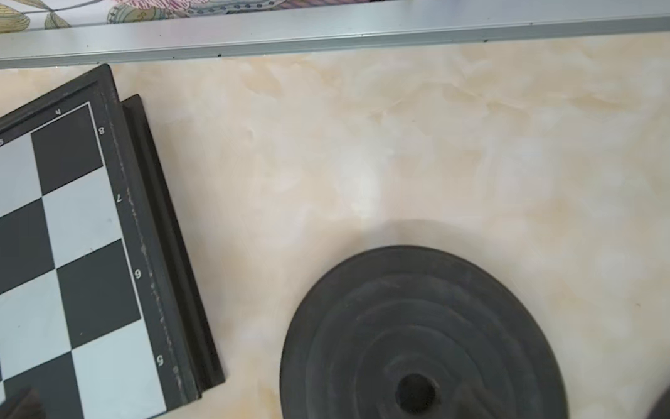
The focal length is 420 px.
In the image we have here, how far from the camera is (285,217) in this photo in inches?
8.65

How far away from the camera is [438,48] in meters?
0.239

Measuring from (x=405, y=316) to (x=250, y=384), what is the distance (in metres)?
0.080

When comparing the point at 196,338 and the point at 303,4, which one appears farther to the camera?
the point at 303,4

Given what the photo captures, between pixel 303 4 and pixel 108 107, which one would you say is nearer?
pixel 108 107

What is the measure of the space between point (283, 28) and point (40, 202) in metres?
0.167

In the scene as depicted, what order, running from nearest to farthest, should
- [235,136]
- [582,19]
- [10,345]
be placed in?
[10,345] < [235,136] < [582,19]

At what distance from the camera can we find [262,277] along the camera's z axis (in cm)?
21.4

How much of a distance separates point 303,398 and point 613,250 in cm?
15.0

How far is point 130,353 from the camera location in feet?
0.567

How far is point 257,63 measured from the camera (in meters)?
0.240

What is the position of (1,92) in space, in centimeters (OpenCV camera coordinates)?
(-22.8, -7.4, 24.4)

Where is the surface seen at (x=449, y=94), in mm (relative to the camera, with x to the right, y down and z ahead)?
(57, -58, 237)

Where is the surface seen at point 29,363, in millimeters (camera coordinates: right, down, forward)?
(-139, 66, 172)

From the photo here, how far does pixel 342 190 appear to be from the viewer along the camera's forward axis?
0.224 m

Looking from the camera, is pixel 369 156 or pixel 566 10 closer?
pixel 369 156

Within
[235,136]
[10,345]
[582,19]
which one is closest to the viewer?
[10,345]

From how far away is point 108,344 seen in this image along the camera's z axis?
17.4 centimetres

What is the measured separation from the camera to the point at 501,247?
0.713 ft

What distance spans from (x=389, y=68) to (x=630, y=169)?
11.7 cm

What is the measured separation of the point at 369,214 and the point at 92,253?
0.447 ft

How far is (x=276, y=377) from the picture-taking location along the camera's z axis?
20.7cm

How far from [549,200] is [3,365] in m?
0.263
